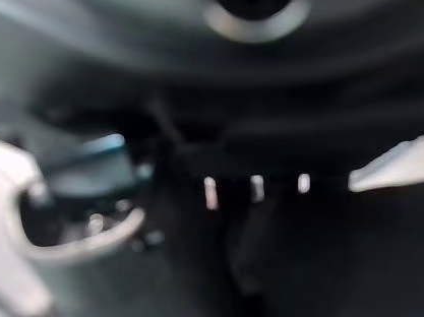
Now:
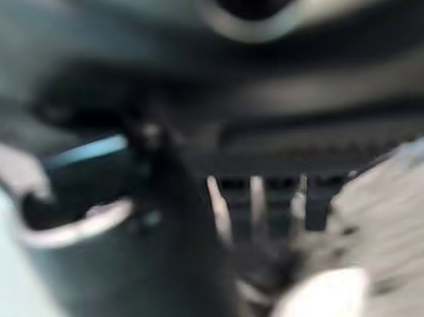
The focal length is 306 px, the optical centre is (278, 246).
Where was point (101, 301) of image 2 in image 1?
on the gripper
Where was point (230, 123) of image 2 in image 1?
on the gripper
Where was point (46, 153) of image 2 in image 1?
on the gripper
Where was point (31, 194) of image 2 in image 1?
on the gripper
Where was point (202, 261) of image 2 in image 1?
on the gripper
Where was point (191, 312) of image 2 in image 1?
on the gripper
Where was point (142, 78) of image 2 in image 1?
on the gripper
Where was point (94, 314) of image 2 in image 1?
on the gripper
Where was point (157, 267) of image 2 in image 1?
on the gripper
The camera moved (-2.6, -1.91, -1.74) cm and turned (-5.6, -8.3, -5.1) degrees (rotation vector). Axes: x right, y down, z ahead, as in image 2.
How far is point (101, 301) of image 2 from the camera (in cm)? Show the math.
In image 1: it moves with the camera, so can't triangulate
Estimated depth ≈ 6.0 cm
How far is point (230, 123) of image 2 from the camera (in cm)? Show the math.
In image 1: it moves with the camera, so can't triangulate
Estimated depth ≈ 5.6 cm
